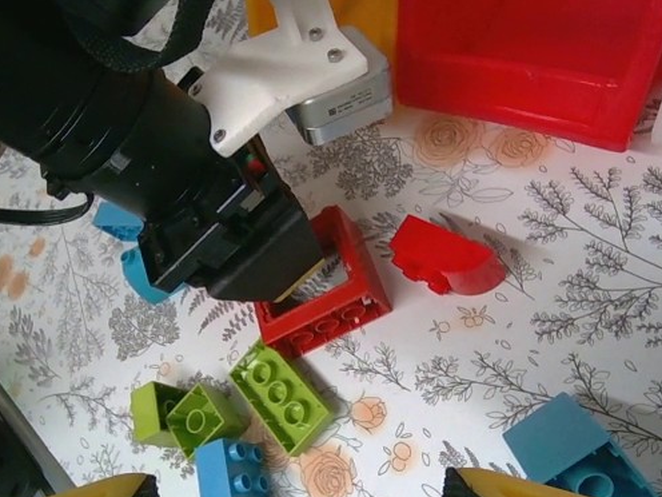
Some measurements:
### Does shifting the gripper leftward increase its distance from the rounded red brick @ x=439, y=257?
yes

### Does the gripper overshoot the rounded red brick @ x=439, y=257 with its fingertips when it advances 20 centimetres in its pointing direction?
yes

